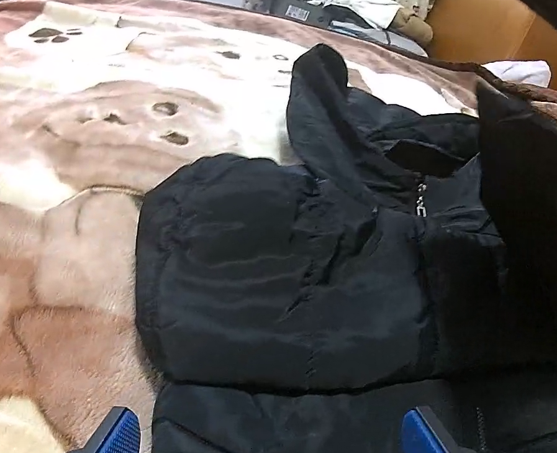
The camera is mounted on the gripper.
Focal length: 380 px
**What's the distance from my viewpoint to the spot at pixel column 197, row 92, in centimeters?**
It's about 52.5 centimeters away.

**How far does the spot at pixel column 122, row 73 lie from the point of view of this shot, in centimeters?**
50.6 centimeters or so.

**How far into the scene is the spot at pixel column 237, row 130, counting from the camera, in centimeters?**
Close to 48.9 centimeters.

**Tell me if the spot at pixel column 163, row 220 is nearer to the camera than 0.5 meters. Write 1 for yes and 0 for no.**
1

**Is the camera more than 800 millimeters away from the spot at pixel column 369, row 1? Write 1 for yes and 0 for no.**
1

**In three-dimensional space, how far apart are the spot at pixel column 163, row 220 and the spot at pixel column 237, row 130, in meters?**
Approximately 0.257 meters.

